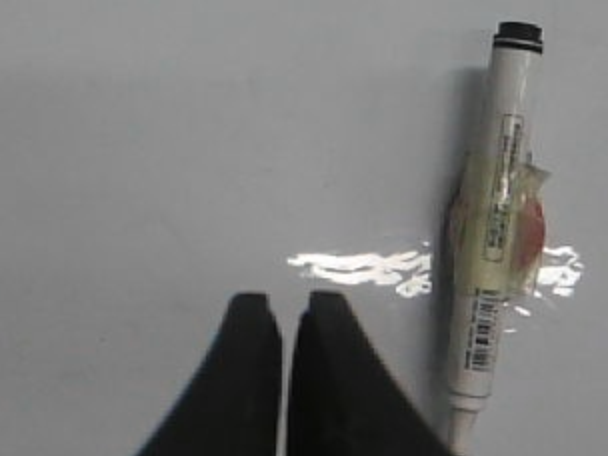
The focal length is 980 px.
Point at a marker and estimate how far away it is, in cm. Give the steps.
Location: (495, 223)
Edges: (493, 379), (499, 27)
Size in pixels = √((499 − 493)² + (379 − 27)²) = 352 px
True size ≈ 10.6 cm
Distance = focal length × true size ÷ size in pixels = 980 × 10.6 ÷ 352 = 29.5 cm
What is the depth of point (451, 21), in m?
0.324
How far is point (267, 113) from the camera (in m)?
0.317
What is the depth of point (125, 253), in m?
0.310
